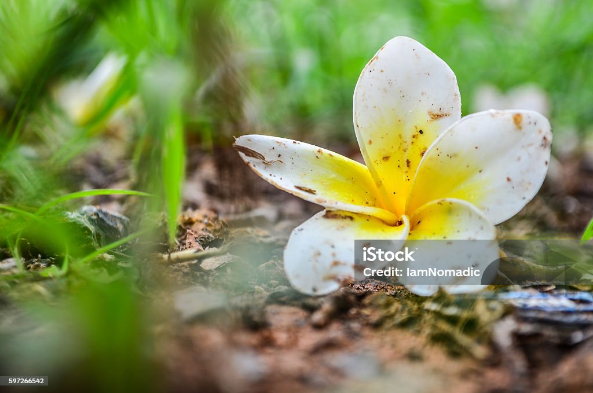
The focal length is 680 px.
Edge to edge, the plumeria flower at (405, 169) spans 6cm.
Measured end to end, the white flower petal at (403, 113) is approximately 4cm.
In camera coordinates, the small rock at (198, 302) has a depth of 14cm.
In camera coordinates, the blade of grass at (173, 169) has a depth of 16cm.
